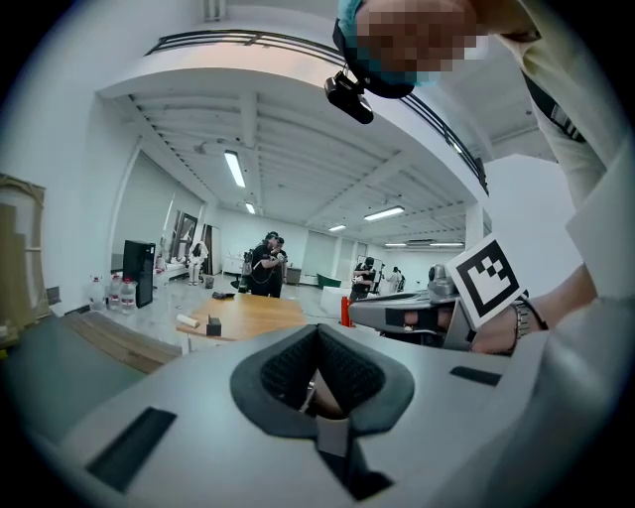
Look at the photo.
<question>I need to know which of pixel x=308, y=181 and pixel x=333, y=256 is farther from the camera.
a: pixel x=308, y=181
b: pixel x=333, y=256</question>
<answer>b</answer>
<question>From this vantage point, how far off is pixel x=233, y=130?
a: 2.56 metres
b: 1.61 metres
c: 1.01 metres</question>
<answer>b</answer>
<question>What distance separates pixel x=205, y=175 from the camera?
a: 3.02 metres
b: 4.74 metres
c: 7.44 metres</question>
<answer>a</answer>
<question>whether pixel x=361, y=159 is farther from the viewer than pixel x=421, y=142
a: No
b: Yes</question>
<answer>b</answer>
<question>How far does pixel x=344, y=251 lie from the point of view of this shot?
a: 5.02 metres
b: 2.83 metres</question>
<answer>a</answer>
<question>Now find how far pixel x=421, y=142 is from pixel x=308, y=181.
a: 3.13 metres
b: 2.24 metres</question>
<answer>b</answer>
